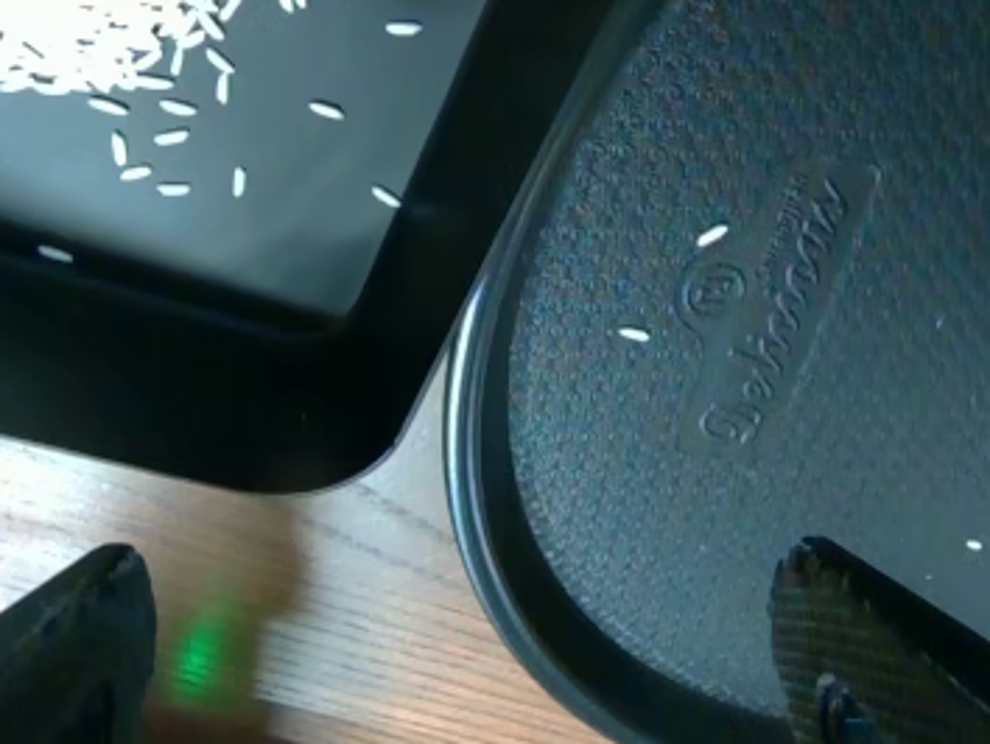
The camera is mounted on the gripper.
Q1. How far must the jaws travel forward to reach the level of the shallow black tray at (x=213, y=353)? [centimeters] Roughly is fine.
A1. 10 cm

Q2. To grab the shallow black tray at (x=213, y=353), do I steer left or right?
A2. Left

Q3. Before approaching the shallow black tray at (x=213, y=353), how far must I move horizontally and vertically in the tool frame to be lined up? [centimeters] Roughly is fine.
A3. Left 5 cm / down 3 cm

